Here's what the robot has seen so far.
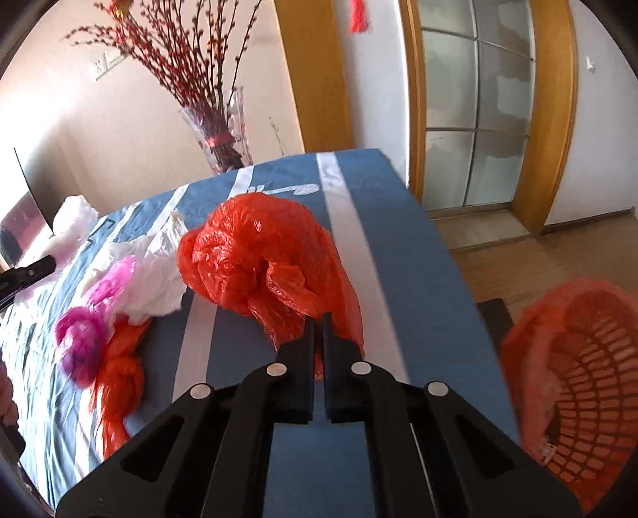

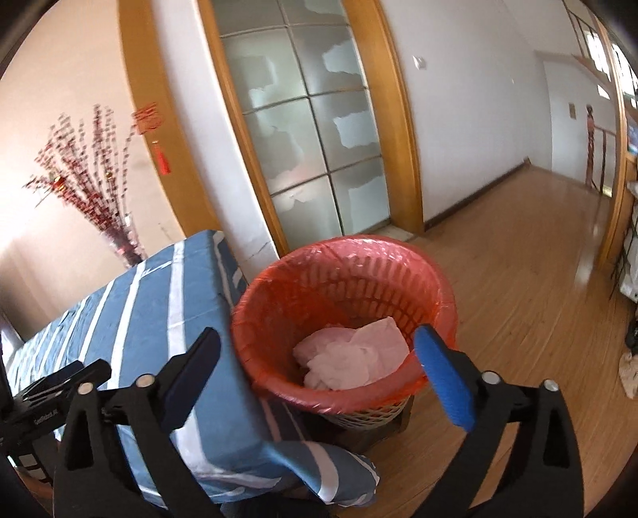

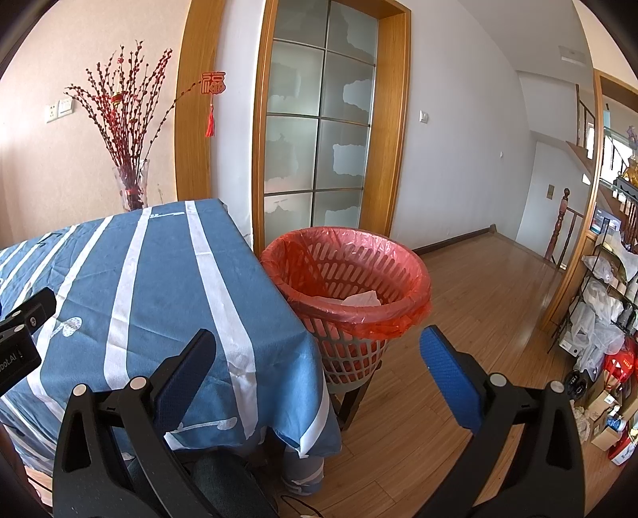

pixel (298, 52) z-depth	110.4cm
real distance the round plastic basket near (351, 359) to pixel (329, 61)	168.1cm
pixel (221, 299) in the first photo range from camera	12.1cm
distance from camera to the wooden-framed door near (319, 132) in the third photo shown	145.4cm
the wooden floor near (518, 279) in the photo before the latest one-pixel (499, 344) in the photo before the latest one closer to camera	pixel (499, 344) in the photo before the latest one
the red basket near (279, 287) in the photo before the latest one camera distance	37.9cm
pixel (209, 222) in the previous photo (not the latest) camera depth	96.8cm
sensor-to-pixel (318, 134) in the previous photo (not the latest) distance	134.3cm
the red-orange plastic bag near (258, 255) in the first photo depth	12.1cm
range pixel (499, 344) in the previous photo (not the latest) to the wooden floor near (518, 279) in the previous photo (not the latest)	50.0cm
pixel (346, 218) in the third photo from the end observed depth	24.3cm
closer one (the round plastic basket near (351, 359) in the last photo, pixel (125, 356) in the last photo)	pixel (125, 356) in the last photo
